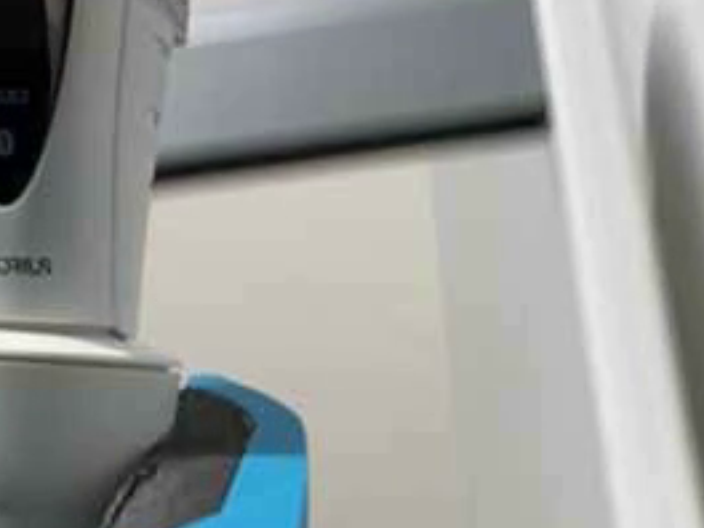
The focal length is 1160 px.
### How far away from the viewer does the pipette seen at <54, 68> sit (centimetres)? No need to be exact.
11 cm.

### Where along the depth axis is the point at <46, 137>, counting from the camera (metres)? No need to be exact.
0.11 m.

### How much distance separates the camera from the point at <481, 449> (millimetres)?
559 mm.

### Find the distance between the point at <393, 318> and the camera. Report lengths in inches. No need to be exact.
39 in.

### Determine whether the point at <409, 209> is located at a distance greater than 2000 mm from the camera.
No.

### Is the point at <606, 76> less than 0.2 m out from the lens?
No.

